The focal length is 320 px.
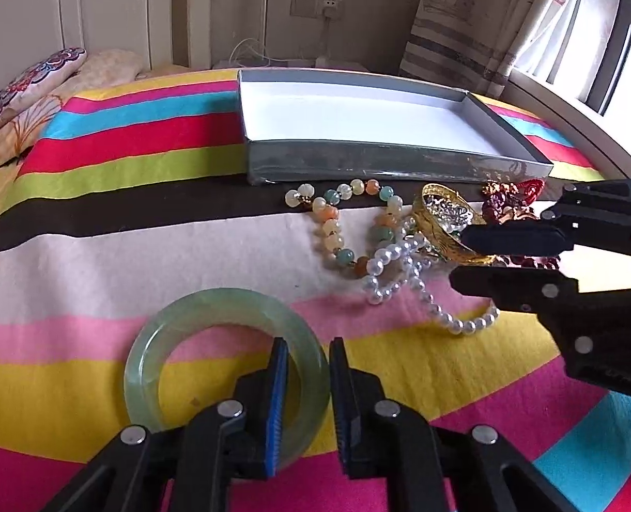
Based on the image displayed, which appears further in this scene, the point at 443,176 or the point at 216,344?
the point at 443,176

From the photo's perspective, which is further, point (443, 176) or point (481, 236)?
point (443, 176)

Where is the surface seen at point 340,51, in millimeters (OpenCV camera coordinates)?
(92, -733, 966)

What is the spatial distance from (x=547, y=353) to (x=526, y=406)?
4.0 centimetres

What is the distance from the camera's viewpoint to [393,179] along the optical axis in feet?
0.730

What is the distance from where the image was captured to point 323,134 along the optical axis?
255 mm

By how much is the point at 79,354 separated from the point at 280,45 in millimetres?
1105

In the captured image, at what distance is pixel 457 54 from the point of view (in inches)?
27.43

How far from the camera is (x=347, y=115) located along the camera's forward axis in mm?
291

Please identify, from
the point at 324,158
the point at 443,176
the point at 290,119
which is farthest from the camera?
the point at 290,119

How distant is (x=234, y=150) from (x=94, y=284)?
144 mm

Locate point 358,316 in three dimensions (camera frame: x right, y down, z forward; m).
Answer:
(0.021, 0.028, 0.147)

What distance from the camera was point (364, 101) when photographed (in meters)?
0.327

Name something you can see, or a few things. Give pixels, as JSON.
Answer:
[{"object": "pale green jade bangle", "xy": [228, 344]}, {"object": "coloured bead bracelet", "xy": [341, 225]}]

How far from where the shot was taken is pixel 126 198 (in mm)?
184

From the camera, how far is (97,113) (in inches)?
10.82

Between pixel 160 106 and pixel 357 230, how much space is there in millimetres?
260

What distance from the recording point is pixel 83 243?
6.09 inches
